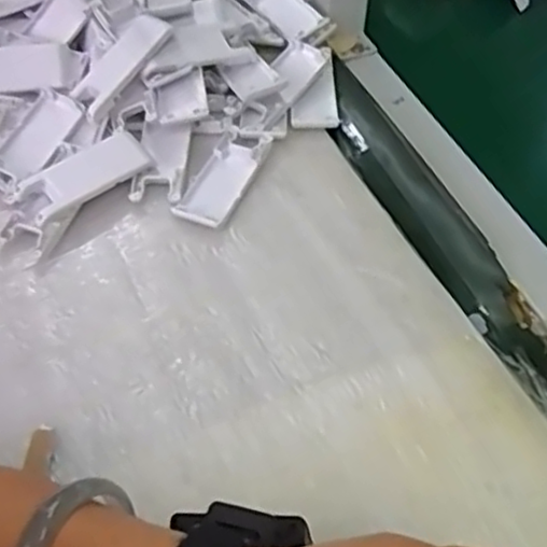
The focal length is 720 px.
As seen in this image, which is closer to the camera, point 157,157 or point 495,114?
point 157,157

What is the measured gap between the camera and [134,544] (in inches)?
12.38

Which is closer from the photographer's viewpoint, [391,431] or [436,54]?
[391,431]

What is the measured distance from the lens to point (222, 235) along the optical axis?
0.520m

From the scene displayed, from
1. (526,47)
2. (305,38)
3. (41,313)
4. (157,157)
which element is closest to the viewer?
(41,313)

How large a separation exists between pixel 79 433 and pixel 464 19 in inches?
23.24

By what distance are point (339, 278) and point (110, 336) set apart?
0.158m

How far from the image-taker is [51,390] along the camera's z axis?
431 mm

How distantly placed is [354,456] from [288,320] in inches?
4.06

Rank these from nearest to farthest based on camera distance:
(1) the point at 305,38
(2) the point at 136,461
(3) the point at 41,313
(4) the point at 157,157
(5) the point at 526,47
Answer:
(2) the point at 136,461 < (3) the point at 41,313 < (4) the point at 157,157 < (1) the point at 305,38 < (5) the point at 526,47

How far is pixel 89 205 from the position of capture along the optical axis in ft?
1.716

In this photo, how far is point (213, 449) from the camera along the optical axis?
410mm

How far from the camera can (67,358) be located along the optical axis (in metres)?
0.448

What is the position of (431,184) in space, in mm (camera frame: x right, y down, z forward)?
(121, -68, 558)

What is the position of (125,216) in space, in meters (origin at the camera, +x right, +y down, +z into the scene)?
(-0.110, -0.042, 0.526)

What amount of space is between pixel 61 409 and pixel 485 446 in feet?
0.816

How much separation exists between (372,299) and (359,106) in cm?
20.5

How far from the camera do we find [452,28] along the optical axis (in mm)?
768

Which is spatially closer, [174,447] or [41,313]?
[174,447]

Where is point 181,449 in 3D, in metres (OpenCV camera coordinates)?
(-0.053, 0.101, 0.409)

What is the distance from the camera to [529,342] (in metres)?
0.472

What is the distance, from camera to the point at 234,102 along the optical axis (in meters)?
0.594

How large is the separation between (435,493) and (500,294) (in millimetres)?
156
